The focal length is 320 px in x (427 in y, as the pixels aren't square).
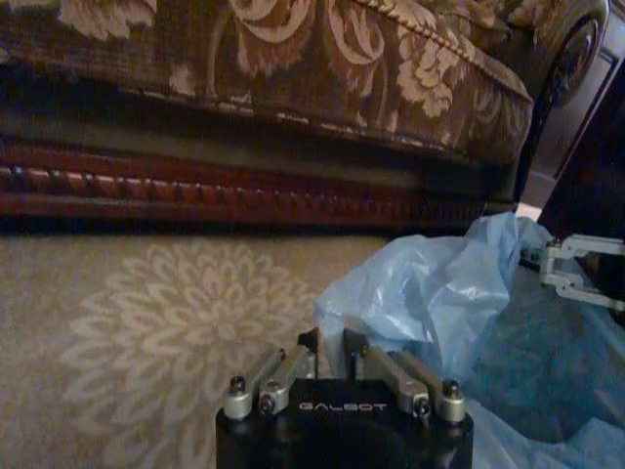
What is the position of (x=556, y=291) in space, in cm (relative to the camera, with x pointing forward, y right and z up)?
(26.7, 20.2, -3.5)

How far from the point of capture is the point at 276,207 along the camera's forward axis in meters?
0.686

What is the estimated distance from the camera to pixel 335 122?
0.573 meters

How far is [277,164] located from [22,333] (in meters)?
0.447

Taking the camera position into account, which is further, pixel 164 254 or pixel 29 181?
pixel 164 254

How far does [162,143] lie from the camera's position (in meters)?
0.533

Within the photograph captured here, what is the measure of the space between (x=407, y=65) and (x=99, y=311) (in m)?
0.630

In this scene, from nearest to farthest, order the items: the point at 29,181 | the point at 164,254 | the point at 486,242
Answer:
the point at 486,242, the point at 29,181, the point at 164,254

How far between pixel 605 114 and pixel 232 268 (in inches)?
26.96

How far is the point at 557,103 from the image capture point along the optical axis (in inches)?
42.68

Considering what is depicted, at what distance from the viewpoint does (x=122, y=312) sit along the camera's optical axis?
1.651 feet

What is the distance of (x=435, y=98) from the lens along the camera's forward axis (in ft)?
2.248

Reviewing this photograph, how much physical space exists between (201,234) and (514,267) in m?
0.623

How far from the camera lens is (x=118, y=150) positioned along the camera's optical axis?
0.504m

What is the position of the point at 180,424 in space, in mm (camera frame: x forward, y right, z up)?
(416, -182, -186)

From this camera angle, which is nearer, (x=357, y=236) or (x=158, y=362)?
(x=158, y=362)

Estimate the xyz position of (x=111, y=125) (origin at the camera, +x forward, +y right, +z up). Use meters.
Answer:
(0.485, -0.317, 0.128)

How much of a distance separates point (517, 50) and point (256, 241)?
952 millimetres

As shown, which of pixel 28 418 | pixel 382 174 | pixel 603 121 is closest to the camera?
pixel 28 418

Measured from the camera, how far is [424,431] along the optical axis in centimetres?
11.7

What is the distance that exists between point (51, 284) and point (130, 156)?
0.192 m

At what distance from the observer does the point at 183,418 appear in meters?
0.423

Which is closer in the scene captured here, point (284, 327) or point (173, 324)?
point (173, 324)
